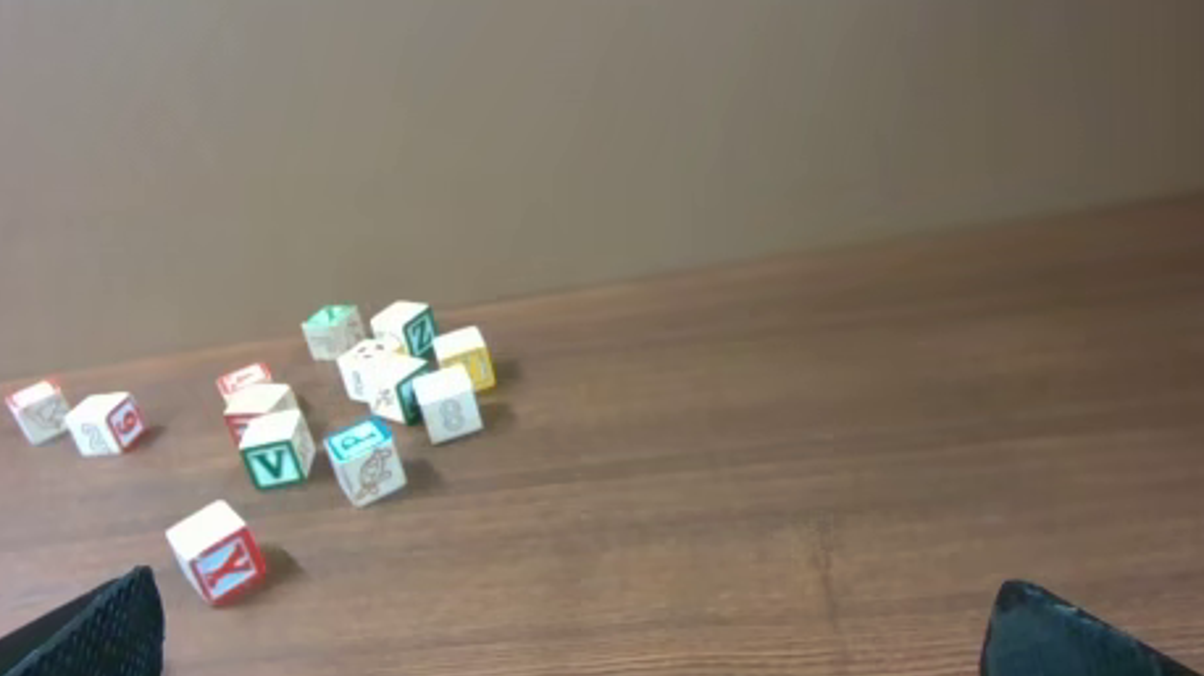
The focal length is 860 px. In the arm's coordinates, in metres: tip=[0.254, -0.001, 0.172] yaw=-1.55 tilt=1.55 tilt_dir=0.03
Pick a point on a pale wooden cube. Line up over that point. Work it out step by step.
Pale wooden cube: pixel (216, 548)
Going straight down, the gripper lands: below the picture
Offset right in the picture ≈ -0.193 m
Offset up in the picture ≈ 0.227 m
Picture right, in the arm's axes = (cos(yaw), sin(yaw)) = (cos(-1.55), sin(-1.55)) = (0.021, -1.000)
Picture up, in the arm's axes = (-sin(yaw), cos(yaw)) = (1.000, 0.021)
Move = offset right × picture right + offset up × picture up = -0.193 × (0.021, -1.000) + 0.227 × (1.000, 0.021) = (0.223, 0.198) m
Target = tip + move = (0.254, -0.001) + (0.223, 0.198) = (0.477, 0.197) m
Distance to move = √(0.223² + 0.198²) = 0.298 m
Lined up before the move (within 0.02 m)? 0.298 ≥ 0.02, so no
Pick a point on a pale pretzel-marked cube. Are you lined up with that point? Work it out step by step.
Pale pretzel-marked cube: pixel (442, 387)
Going straight down, the gripper lands: below the picture
Offset right in the picture ≈ -0.104 m
Offset up in the picture ≈ 0.339 m
Picture right, in the arm's axes = (cos(yaw), sin(yaw)) = (cos(-1.55), sin(-1.55)) = (0.021, -1.000)
Picture up, in the arm's axes = (-sin(yaw), cos(yaw)) = (1.000, 0.021)
Move = offset right × picture right + offset up × picture up = -0.104 × (0.021, -1.000) + 0.339 × (1.000, 0.021) = (0.337, 0.111) m
Target = tip + move = (0.254, -0.001) + (0.337, 0.111) = (0.591, 0.110) m
Distance to move = √(0.337² + 0.111²) = 0.355 m
Lined up (within 0.02 m)? 0.355 ≥ 0.02, so no
